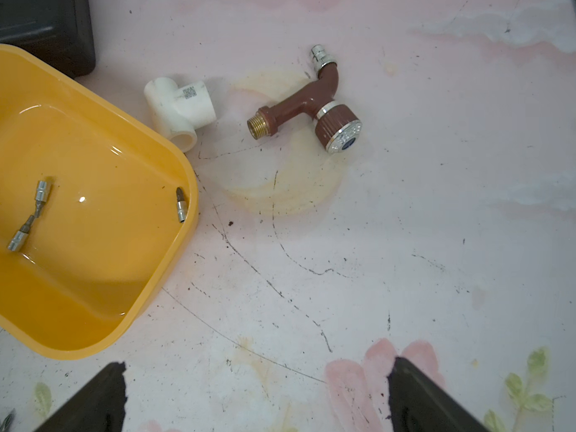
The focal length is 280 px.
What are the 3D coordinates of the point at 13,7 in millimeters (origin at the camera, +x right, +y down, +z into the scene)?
(-240, -170, 215)

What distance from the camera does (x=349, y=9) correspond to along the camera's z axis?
1.086 feet

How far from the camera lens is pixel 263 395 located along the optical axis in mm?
242

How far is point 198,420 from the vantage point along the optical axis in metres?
0.232

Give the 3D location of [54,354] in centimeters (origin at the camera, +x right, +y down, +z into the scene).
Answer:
(-15.6, 8.6, 16.9)

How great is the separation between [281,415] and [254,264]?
12.1cm

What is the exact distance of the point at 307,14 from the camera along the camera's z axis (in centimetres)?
32.4

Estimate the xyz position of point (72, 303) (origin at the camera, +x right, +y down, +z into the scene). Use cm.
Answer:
(-19.2, 7.3, 22.7)

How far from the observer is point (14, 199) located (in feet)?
0.791

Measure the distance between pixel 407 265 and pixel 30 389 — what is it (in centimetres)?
35.3

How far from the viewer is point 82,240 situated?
0.243 meters

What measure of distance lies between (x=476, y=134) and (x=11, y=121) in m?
0.477

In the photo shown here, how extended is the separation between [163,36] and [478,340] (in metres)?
0.423

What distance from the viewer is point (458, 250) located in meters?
0.289

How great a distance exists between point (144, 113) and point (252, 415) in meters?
0.288

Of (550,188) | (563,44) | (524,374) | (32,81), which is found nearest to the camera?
(32,81)

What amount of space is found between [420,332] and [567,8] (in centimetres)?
38.8

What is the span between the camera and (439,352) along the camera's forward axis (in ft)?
0.880

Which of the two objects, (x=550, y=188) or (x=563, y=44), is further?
(x=563, y=44)

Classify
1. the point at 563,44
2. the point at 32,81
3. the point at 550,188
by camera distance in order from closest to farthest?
1. the point at 32,81
2. the point at 550,188
3. the point at 563,44

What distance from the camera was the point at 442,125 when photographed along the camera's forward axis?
12.37 inches

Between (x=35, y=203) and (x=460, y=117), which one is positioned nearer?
(x=35, y=203)
